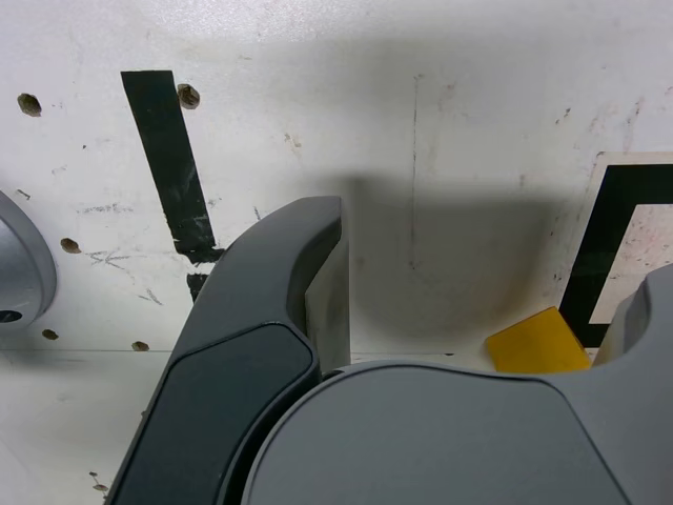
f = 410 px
In camera coordinates, the yellow cube @ <536, 343> has a depth of 0.203 m.
The tape square @ <617, 242> appears at a camera distance of 0.186 m.
The camera depth at the point at <609, 89> is 0.151 m.
Looking at the point at <169, 89> and the point at <202, 234>, what sits nearer the lens is the point at <169, 89>.
The distance between the lens and the point at <562, 158> is 0.166 m.
Taking depth into account, the yellow cube @ <536, 343> and the tape square @ <617, 242> are 0.060 m apart.
The straight-line distance between the point at <61, 213> and the point at <562, 158> is 0.224 m.
